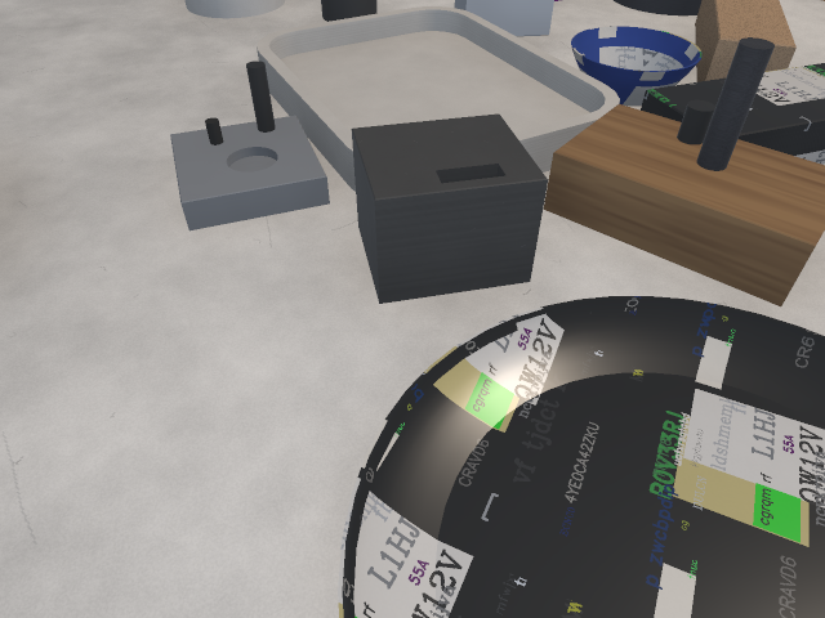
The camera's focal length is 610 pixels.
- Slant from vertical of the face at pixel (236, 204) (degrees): 0 deg
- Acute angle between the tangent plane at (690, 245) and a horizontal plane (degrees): 90 deg
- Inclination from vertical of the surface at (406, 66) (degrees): 90 deg
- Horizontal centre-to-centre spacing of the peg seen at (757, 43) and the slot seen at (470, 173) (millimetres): 126 millimeters
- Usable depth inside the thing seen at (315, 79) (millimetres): 16 millimeters
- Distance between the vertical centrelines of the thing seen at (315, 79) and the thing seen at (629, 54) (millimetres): 143 millimeters
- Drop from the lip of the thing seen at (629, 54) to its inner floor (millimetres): 25 millimeters
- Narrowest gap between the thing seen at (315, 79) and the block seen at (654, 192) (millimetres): 5 millimeters
